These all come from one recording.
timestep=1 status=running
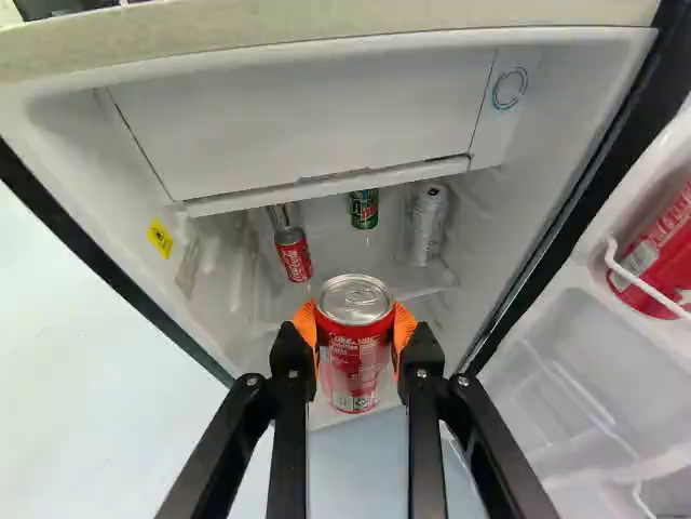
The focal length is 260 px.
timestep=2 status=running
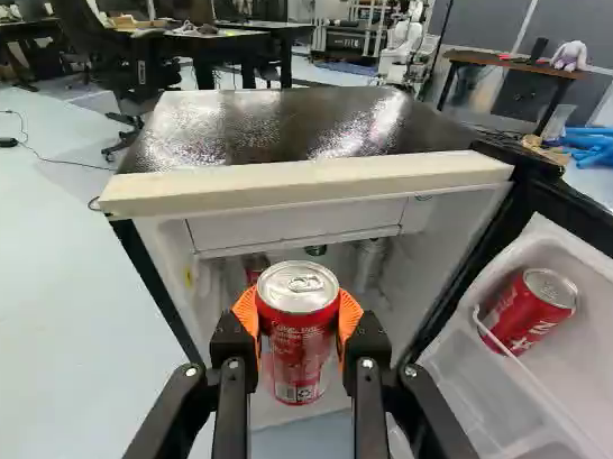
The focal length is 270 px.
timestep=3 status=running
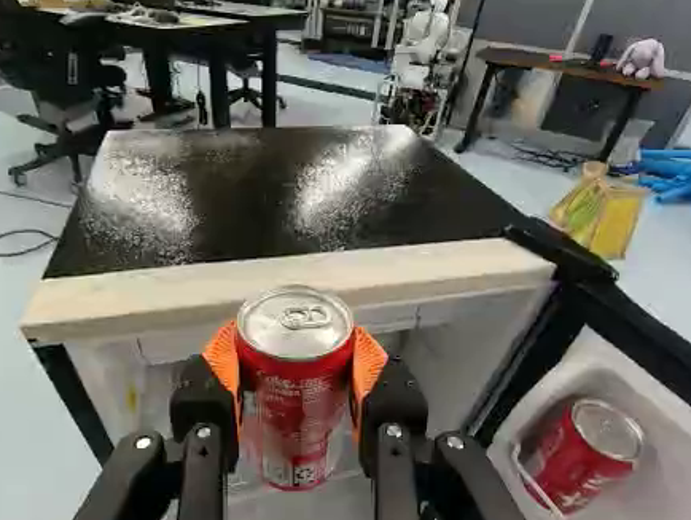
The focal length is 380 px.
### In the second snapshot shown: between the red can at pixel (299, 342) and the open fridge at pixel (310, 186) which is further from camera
open fridge

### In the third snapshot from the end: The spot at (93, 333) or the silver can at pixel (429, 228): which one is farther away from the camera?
spot at (93, 333)

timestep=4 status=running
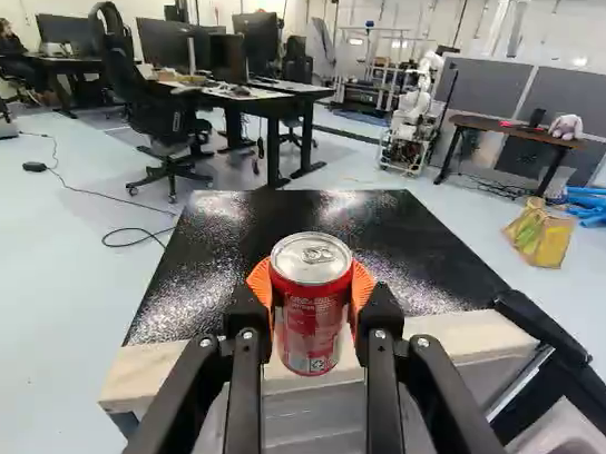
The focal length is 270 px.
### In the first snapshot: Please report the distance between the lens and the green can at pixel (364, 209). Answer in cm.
60.5

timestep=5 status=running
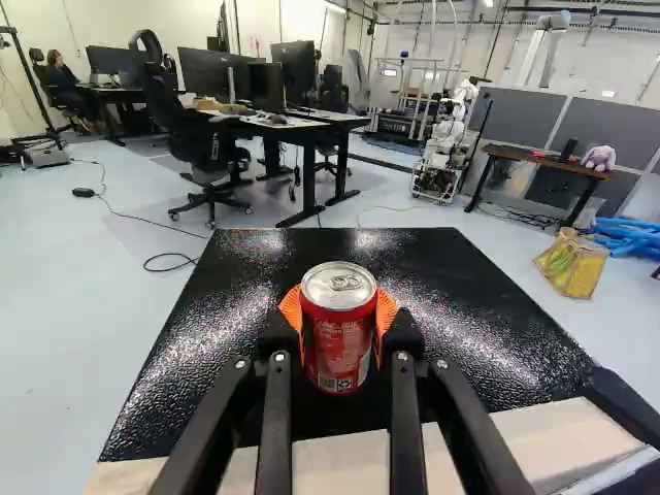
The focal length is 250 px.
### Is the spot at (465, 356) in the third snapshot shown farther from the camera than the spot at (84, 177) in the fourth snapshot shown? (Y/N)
N

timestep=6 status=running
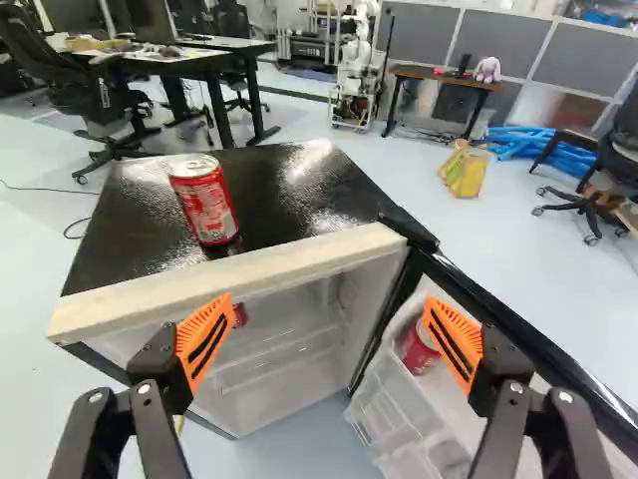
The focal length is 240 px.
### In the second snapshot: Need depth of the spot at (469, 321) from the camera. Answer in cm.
34.0

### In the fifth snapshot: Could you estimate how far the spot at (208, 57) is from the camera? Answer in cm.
203.5

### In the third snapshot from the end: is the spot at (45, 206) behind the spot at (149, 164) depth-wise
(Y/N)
N

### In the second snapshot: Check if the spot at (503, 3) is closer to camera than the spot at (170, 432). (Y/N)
N

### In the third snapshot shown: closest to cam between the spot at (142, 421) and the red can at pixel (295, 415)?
red can at pixel (295, 415)

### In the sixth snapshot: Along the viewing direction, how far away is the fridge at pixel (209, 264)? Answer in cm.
29.8

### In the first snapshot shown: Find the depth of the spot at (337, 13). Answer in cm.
12.8

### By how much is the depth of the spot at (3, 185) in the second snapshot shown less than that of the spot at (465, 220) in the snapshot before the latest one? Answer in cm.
82.6

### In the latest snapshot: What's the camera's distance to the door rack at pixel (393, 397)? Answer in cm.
45.4

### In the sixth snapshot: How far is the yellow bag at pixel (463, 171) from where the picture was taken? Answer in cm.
189.5

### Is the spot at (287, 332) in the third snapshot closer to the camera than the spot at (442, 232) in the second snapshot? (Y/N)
Y

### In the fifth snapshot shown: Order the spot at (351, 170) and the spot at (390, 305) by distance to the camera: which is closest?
spot at (390, 305)

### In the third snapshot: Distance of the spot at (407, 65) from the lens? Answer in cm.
287.9

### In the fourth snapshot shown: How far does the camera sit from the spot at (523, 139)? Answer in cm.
257.5

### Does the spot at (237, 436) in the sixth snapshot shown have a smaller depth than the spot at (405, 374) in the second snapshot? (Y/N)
N

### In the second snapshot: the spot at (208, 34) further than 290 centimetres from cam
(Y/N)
N

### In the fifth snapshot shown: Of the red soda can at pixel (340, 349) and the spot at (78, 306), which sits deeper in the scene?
spot at (78, 306)

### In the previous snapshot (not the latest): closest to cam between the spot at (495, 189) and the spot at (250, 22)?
spot at (495, 189)

